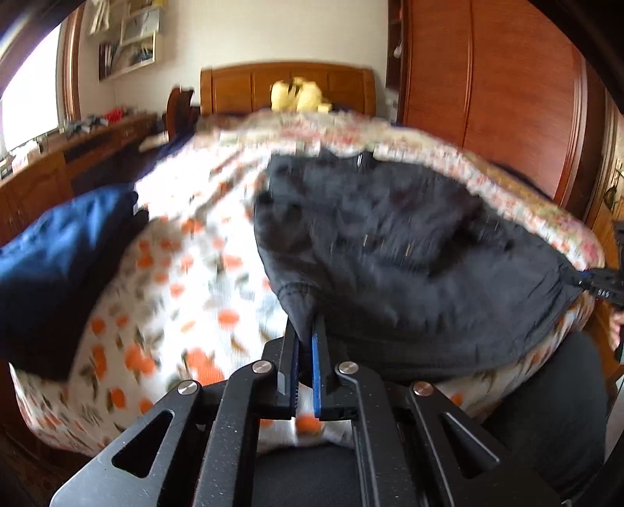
1. How much distance separates the camera from point (399, 182)?
Roughly 46.5 cm from the viewpoint.
2. I'd like to know the distance between point (364, 423) and point (127, 382).
That's roughly 19.8 cm.
3. How much farther into the scene does point (222, 92) lie than point (272, 205)?
by 93.3 cm
4. Estimate how far from the lens point (239, 379) is.
About 6.9 cm.
5. Point (364, 423) — depth?
It's about 5.2 cm away.
6. What is the depth value of point (161, 394)?
14.0 cm, roughly.
7. What's the camera's distance to point (127, 382)?
I'd estimate 14.3 cm.
